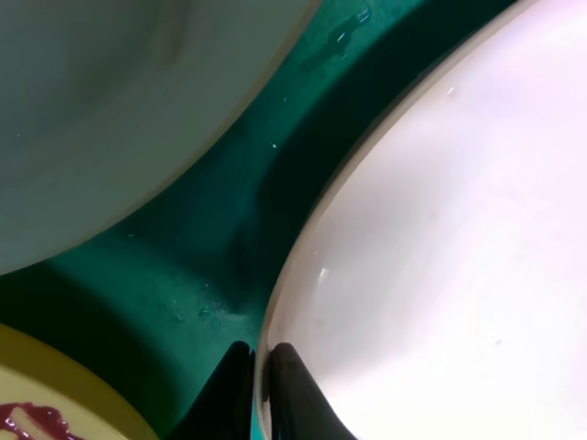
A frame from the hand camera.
Q1. Tell me if the tool tip is pointed at the white plate seen at (482, 232) with no more than 36mm of miss. (yes/no)
A1. No

Q2. Tell me if the tool tip is pointed at the tray seen at (199, 264) with no more than 10mm of miss. (yes/no)
A2. No

Q3. Tell me if the tool tip is pointed at the aqua plate seen at (40, 110) with no more than 40mm of miss. (yes/no)
A3. No

Q4. how much further forward from the gripper tips to the tray seen at (199, 264)
(in millimetres) Roughly is fine. Reply in plain English.
A4. The forward distance from the fingertips along the gripper's axis to the tray seen at (199, 264) is 12mm.

